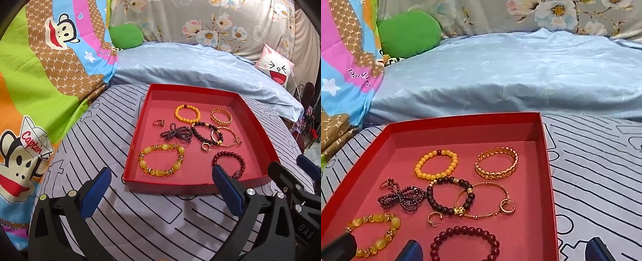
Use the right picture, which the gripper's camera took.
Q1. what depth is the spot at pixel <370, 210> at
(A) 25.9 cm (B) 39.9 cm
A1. (A) 25.9 cm

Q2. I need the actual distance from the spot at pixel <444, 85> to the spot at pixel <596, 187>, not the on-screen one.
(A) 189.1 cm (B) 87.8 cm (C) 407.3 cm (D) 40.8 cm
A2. (D) 40.8 cm

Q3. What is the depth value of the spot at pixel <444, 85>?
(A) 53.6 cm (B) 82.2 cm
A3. (A) 53.6 cm

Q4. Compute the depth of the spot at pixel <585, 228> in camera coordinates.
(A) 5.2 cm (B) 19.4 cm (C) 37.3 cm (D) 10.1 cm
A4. (B) 19.4 cm

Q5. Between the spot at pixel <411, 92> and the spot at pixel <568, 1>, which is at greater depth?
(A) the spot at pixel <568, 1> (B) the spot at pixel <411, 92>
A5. (A) the spot at pixel <568, 1>

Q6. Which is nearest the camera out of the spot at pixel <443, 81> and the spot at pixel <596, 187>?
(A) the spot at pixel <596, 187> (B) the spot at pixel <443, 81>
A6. (A) the spot at pixel <596, 187>

